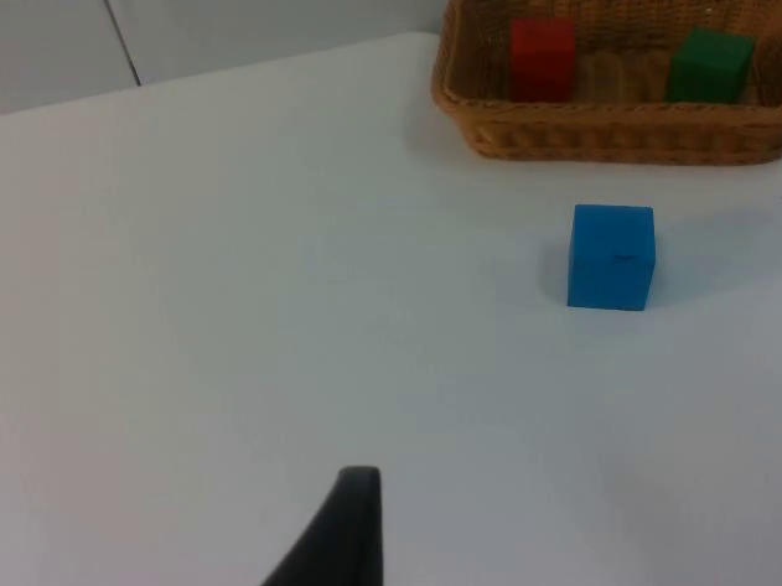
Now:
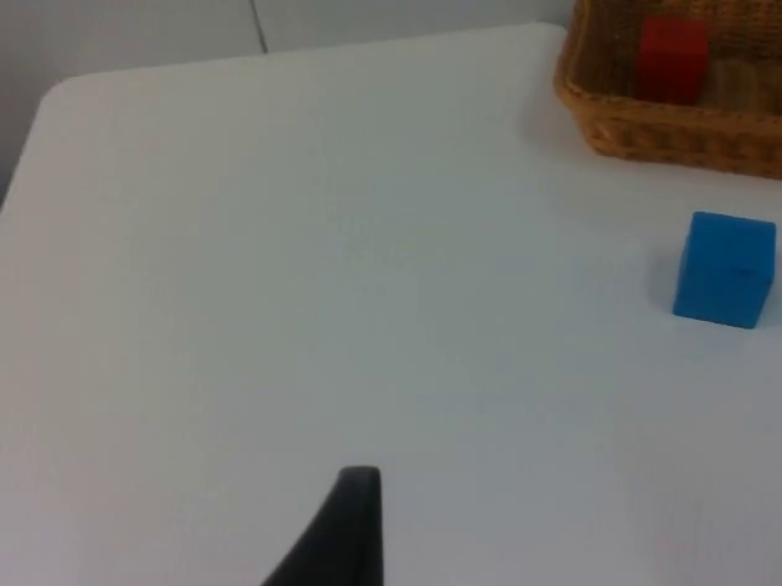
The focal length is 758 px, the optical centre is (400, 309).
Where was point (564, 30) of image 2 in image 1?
[437, 37]
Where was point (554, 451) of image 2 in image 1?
[469, 456]
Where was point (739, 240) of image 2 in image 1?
[620, 229]
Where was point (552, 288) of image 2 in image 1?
[451, 293]
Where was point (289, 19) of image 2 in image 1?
[159, 47]
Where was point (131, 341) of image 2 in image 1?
[22, 399]
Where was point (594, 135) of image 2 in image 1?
[476, 139]
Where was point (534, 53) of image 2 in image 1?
[412, 63]
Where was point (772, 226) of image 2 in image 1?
[650, 210]
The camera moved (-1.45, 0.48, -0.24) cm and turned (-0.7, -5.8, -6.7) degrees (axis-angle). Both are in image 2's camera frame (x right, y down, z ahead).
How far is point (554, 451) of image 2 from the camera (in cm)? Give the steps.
In image 1: (469, 456)
Lens distortion: small
Corrected for the turn = (469, 456) rotated by (0.7, 5.8, 6.7) degrees = (530, 460)
Disparity in x = 530 - 554 = -24 px
Pixels from centre = 530 - 400 = 130 px
Depth = (focal length * move right - pixels from centre * move ahead) / disparity = (758 * (-1.45) - 130 * (-0.24)) / (-24) = (-1099.1 - (-31.2)) / (-24) = -1067.9 / (-24) = 44.5 cm
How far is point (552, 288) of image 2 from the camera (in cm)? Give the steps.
In image 1: (451, 293)
Lens distortion: small
Corrected for the turn = (451, 293) rotated by (0.7, 5.8, 6.7) degrees = (531, 294)
Disparity in x = 531 - 552 = -21 px
Pixels from centre = 531 - 400 = 131 px
Depth = (focal length * move right - pixels from centre * move ahead) / disparity = (758 * (-1.45) - 131 * (-0.24)) / (-21) = (-1099.1 - (-31.44)) / (-21) = -1067.66 / (-21) = 50.8 cm
